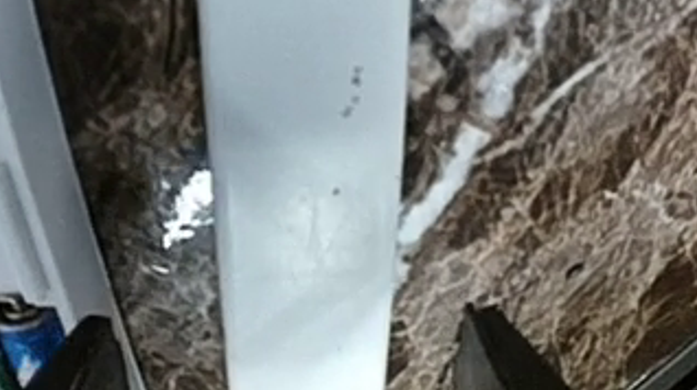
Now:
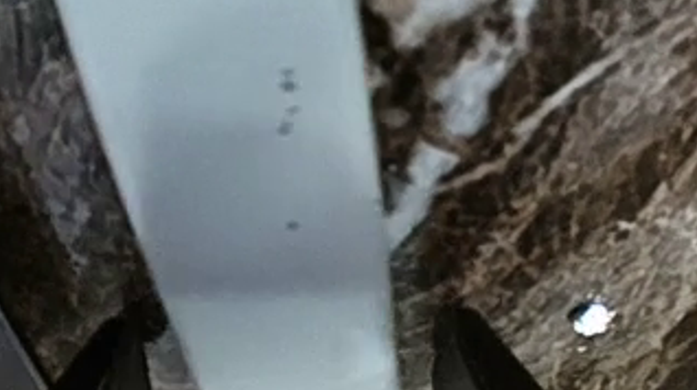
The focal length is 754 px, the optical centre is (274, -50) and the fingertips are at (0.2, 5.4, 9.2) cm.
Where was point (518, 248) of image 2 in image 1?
[530, 213]
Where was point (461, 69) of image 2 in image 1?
[496, 65]
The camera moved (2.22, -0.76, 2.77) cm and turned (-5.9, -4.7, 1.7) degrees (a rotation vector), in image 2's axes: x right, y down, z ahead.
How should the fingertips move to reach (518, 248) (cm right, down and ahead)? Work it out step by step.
Match in image 1: (530, 213)
Lens distortion: significant, but it mostly cancels in the depth
With the camera's turn undone = (530, 213) rotated by (5.9, 4.7, -1.7) degrees = (599, 127)
Shift in y = 127 - 248 = -121 px
Pixels from centre = 127 - (-50) = 177 px
Depth = (focal length · move down - pixels from centre · move ahead) / shift = (754 · (-0.76) - 177 · 2.77) / (-121) = (-573.04 - 490.29) / (-121) = -1063.33 / (-121) = 8.8 cm
Right of the camera ≈ 3.1 cm
Down from the camera ≈ 3.8 cm
From the fingertips = (right, down, depth) - fingertips = (3.1, 3.8, 8.8) - (0.2, 5.4, 9.2) = (2.9, -1.6, -0.4) cm
Would closing now pinch that exact spot? maybe
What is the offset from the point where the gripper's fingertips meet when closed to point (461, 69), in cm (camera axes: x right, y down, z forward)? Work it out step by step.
Match in image 1: (496, 65)
Lens distortion: small
With the camera's turn undone = (496, 65) rotated by (5.9, 4.7, -1.7) degrees = (565, -19)
Shift in x = 565 - 461 = 104 px
Pixels from centre = 565 - 274 = 291 px
Depth = (focal length · move right - pixels from centre · move ahead) / shift = (754 · 2.22 - 291 · 2.77) / 104 = (1673.88 - 806.07) / 104 = 867.81 / 104 = 8.3 cm
Right of the camera = (x - centre x) · depth / focal length = (461 - 274) · 8.3 / 754 = 2.1 cm
Down from the camera = (y - centre y) · depth / focal length = (69 - (-50)) · 8.3 / 754 = 1.3 cm
From the fingertips = (right, down, depth) - fingertips = (2.1, 1.3, 8.3) - (0.2, 5.4, 9.2) = (1.9, -4.1, -0.9) cm
Would closing now pinch that exact spot? no
